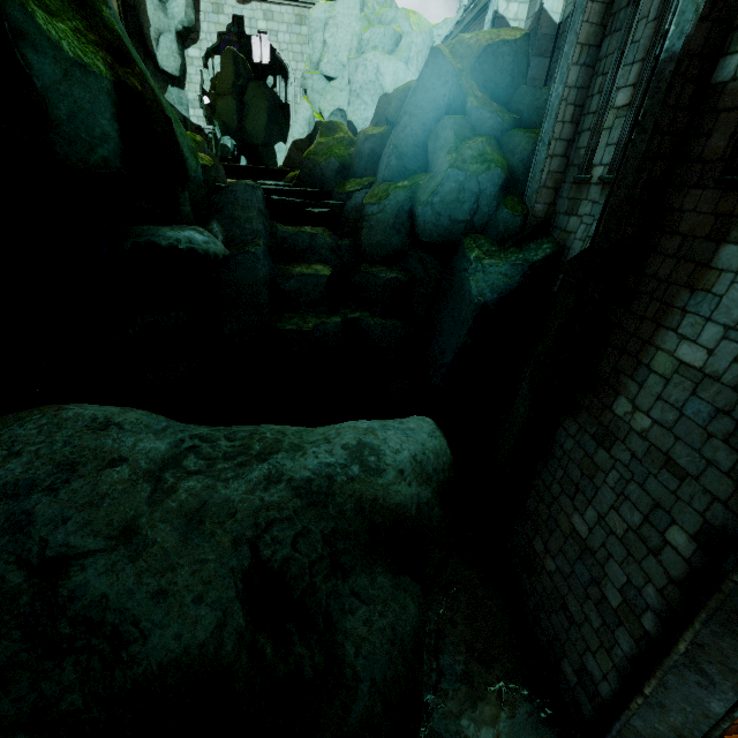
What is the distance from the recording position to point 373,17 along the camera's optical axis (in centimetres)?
1719

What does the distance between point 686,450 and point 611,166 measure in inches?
217

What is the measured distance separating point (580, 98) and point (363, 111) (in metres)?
12.2

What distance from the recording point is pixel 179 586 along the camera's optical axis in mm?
2873

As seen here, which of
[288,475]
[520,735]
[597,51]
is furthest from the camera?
[597,51]

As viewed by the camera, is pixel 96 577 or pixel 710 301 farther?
pixel 710 301

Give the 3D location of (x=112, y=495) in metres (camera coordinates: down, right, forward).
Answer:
(1.17, -2.39, 3.43)

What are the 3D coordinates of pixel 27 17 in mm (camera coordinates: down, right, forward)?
(-4111, -4003, 4320)

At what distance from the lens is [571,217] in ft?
27.6

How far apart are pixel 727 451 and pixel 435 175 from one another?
8.23m

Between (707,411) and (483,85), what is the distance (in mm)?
9804

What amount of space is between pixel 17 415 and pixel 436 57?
1172cm

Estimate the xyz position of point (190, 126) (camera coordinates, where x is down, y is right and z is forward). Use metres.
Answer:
(-15.04, -11.04, 22.86)

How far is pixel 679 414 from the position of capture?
5469 millimetres

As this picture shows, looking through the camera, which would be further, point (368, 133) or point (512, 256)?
point (368, 133)

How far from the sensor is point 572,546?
23.4ft

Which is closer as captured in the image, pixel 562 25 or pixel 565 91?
pixel 565 91

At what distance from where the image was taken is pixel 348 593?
330 centimetres

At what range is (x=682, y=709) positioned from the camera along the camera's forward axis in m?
4.90

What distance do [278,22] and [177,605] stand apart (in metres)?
28.5

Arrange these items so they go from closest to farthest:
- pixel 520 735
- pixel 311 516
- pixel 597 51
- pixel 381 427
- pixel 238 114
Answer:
pixel 311 516
pixel 381 427
pixel 520 735
pixel 597 51
pixel 238 114

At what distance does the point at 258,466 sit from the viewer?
409 centimetres

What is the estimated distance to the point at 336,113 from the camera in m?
18.3
